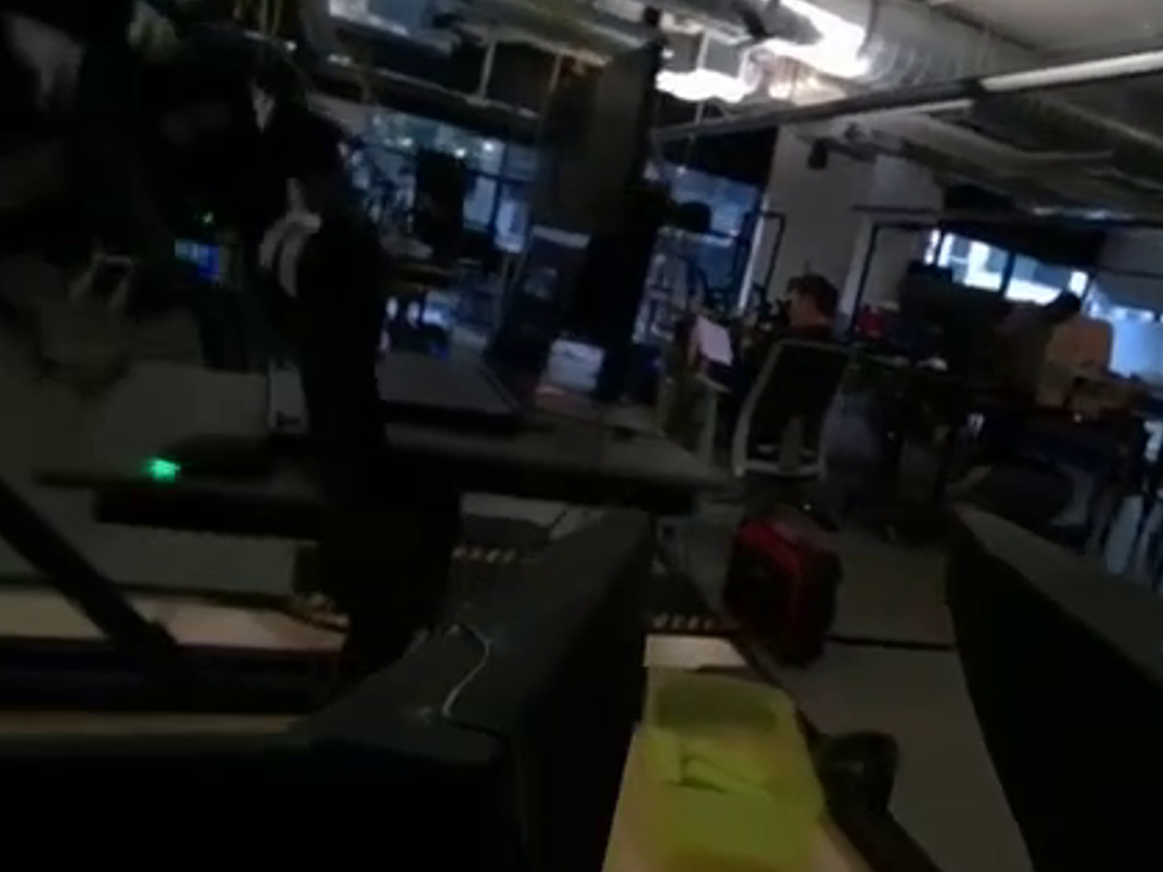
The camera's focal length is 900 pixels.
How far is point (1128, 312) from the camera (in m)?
5.21
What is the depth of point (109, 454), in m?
0.96
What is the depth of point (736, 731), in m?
0.80
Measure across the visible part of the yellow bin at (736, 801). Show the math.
True size: about 13.4 cm
Edge pixels: (642, 778), (814, 778)
Apparent size = 814 - 642 = 172 px
